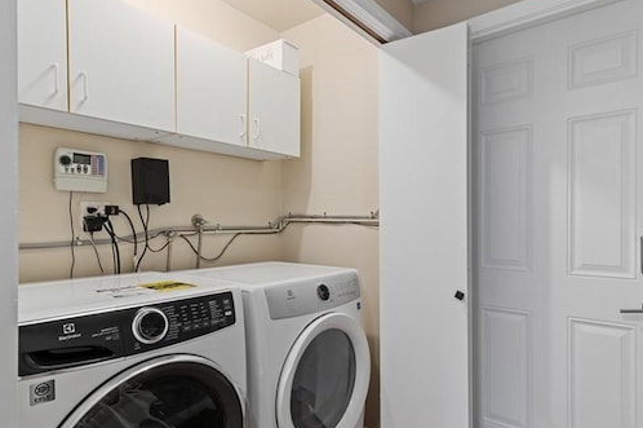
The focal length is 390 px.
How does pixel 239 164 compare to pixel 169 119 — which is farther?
pixel 239 164

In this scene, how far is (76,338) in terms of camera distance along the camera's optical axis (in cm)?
96

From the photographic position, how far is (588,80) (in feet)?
5.03

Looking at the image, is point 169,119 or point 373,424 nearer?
point 169,119

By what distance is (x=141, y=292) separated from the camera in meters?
1.25

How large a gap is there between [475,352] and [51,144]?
203 centimetres

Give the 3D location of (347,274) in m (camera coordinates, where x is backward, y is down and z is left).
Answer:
(-1.80, 0.28, -0.13)

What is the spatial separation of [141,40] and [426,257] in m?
1.48

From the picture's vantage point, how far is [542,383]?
1.61 m

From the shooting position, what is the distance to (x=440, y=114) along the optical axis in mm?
1703

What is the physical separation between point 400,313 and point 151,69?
1.50 meters

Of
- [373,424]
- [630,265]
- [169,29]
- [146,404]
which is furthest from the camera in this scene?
[373,424]

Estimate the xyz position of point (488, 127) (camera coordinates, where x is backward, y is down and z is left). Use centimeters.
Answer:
(-180, -40, -77)

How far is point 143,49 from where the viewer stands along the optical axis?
1.61 m

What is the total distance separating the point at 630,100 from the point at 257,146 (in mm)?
1601

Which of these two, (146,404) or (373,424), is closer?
(146,404)

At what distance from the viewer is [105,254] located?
1.75 metres

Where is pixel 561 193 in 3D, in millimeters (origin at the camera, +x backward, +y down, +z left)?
(-1587, -84, -991)

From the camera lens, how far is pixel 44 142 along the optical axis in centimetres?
159

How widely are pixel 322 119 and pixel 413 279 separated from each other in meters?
1.10

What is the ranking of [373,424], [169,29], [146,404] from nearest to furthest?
[146,404]
[169,29]
[373,424]

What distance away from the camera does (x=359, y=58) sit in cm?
218

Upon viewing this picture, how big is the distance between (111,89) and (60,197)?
0.50 meters
